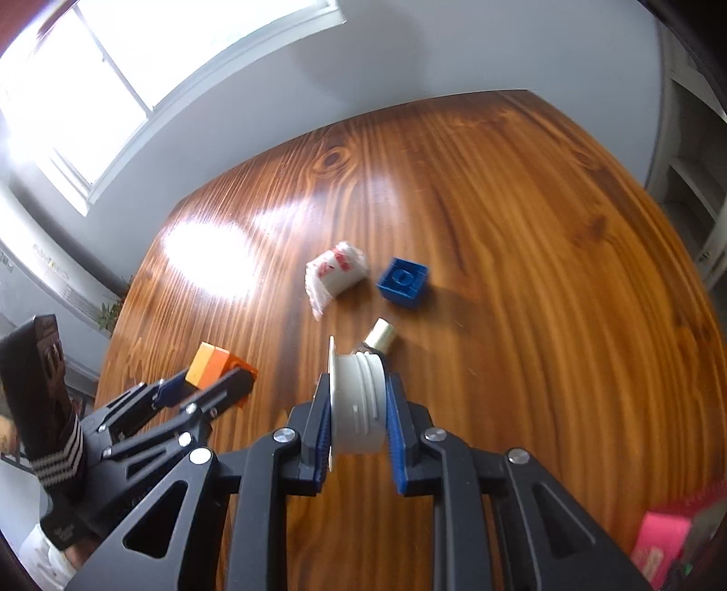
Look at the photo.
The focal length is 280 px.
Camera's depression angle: 52°
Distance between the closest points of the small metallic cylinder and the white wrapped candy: 2 inches
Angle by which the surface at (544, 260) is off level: 0°
